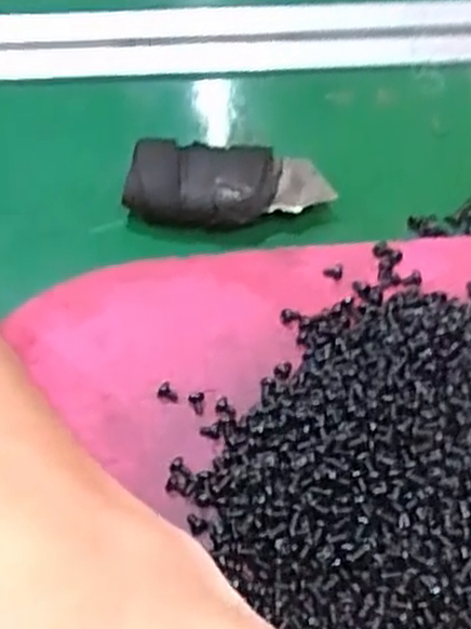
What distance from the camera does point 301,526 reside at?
223 mm

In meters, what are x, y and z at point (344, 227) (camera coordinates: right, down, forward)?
(0.039, -0.031, 0.309)

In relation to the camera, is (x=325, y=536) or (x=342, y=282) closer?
(x=325, y=536)

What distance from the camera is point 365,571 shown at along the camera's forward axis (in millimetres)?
216

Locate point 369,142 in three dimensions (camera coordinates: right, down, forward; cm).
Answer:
(5.0, -6.4, 32.8)

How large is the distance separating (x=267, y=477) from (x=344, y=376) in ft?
0.129

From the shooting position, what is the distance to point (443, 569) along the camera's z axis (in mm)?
213

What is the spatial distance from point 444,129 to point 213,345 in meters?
0.131

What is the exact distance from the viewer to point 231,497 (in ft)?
0.759

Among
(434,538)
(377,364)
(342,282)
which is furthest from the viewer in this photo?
(342,282)

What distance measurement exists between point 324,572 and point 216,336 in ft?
0.281

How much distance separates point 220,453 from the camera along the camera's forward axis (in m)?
0.243

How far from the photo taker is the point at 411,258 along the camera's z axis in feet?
0.938

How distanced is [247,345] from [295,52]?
16.1cm

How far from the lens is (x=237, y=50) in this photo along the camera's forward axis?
1.204ft

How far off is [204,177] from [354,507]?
0.127 metres

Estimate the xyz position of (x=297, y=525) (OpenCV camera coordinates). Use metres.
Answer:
(0.017, 0.058, 0.223)

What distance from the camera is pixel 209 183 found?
29.1cm

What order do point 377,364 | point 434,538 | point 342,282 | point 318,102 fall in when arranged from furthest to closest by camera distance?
point 318,102 > point 342,282 > point 377,364 > point 434,538

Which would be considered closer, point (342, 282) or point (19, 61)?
point (342, 282)

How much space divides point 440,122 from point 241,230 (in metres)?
0.090

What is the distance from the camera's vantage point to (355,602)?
0.697 feet

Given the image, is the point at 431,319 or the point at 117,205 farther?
the point at 117,205
